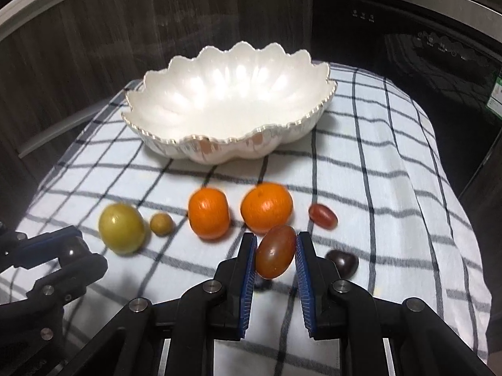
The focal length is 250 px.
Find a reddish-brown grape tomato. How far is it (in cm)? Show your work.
Pixel: (275, 253)
Edge pixels: (259, 244), (292, 259)
Size in the image = sqrt((292 - 259)^2 + (259 - 244)^2) = 36 px
Real size ≈ 1.7 cm
Distance = focal length * real size / size in the image = 250 * 1.7 / 36 = 11.8 cm
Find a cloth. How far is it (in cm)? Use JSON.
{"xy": [368, 162], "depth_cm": 27.9}
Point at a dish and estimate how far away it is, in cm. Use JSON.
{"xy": [215, 107], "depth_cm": 36.7}
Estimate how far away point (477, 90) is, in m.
0.319
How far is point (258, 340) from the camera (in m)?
0.152
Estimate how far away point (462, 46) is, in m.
0.306
